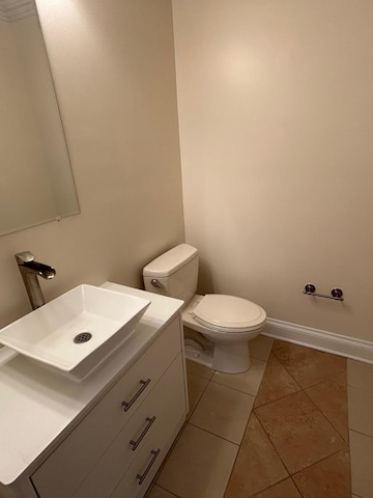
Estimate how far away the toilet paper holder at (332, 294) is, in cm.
170.7
